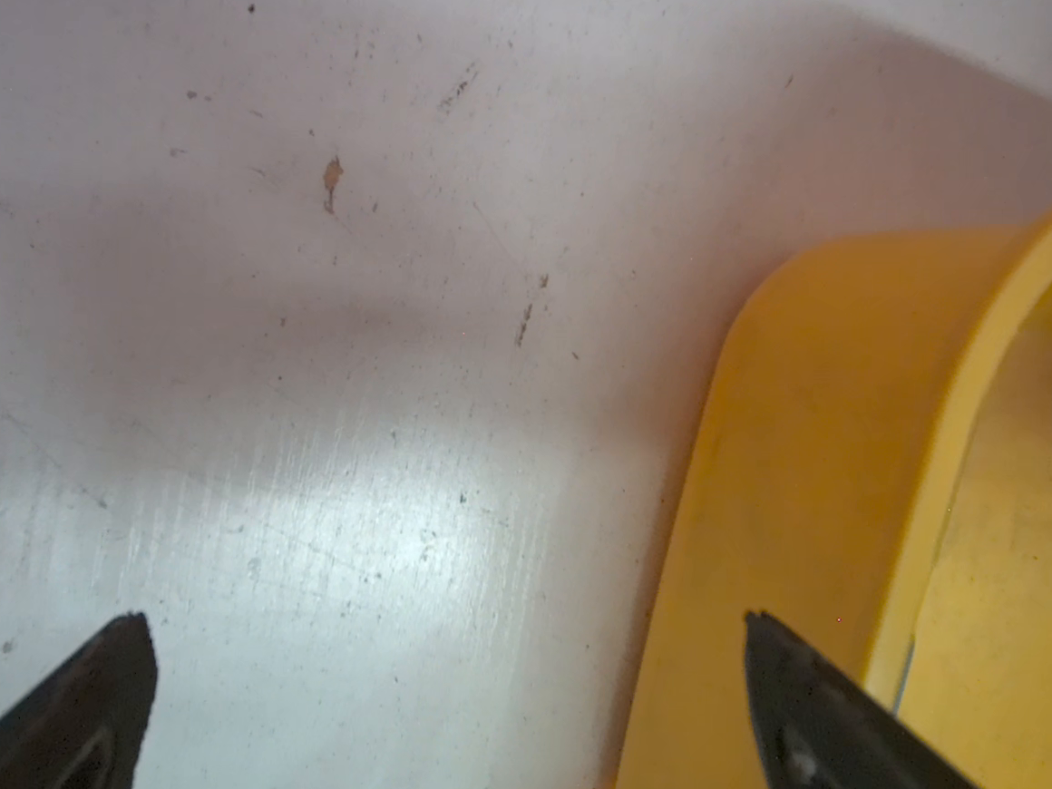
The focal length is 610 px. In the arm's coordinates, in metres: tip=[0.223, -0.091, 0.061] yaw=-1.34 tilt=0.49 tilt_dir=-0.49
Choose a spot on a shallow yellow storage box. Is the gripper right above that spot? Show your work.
Shallow yellow storage box: pixel (995, 482)
Going straight down, the gripper lands at: (366, 514)
Gap right in the picture: about 0.217 m
Gap up in the picture: about -0.018 m (as if seen from straight overhead; perspective puts the point's pixel above the landing spot)
Picture right, in the arm's axes = (cos(yaw), sin(yaw)) = (cos(-1.34), sin(-1.34)) = (0.229, -0.973)
Picture up, in the arm's axes = (-sin(yaw), cos(yaw)) = (0.973, 0.229)
Move = gap right * picture right + gap up * picture up = 0.217 * (0.229, -0.973) + (-0.018) * (0.973, 0.229) = (0.032, -0.215) m
New position = tip + move = (0.223, -0.091) + (0.032, -0.215) = (0.255, -0.306) m
Length of the move = sqrt(0.032^2 + (-0.215)^2) = 0.217 m
Lined up (within 0.02 m)? 0.217 >= 0.02, so no
